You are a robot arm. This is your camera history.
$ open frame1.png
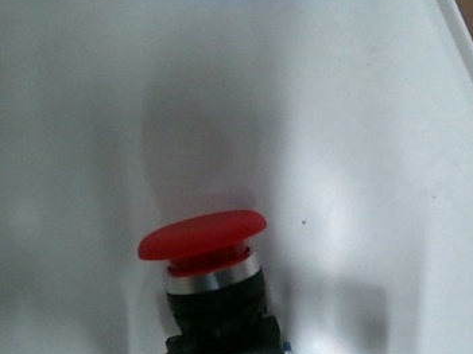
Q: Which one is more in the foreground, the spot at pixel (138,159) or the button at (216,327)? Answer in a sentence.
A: When the spot at pixel (138,159) and the button at (216,327) are compared by distance to the camera, the closer is the button at (216,327).
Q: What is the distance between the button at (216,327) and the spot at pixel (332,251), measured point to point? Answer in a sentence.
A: distance from the button at (216,327) to the spot at pixel (332,251) is roughly 5 cm
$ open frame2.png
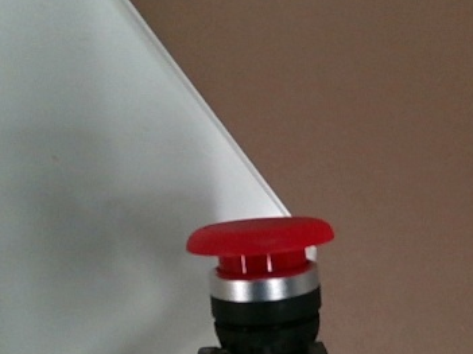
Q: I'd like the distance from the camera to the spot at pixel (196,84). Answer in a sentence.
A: The z-distance from the camera to the spot at pixel (196,84) is 42 cm.
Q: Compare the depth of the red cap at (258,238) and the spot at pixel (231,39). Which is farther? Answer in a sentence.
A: Between the red cap at (258,238) and the spot at pixel (231,39), the object deeper in the scene is the spot at pixel (231,39).
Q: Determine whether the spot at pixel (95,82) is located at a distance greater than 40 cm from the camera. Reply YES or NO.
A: NO
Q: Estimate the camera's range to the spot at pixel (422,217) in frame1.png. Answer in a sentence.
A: The spot at pixel (422,217) in frame1.png lies at roughly 18 cm from the camera.
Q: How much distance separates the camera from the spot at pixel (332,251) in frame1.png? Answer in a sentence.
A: The scene depth at the spot at pixel (332,251) in frame1.png is 18 cm.
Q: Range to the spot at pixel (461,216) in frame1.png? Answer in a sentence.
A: Along the camera's viewing axis, the spot at pixel (461,216) in frame1.png is 18 cm out.
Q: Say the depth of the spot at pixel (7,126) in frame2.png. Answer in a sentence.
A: The z-distance from the camera to the spot at pixel (7,126) in frame2.png is 28 cm.
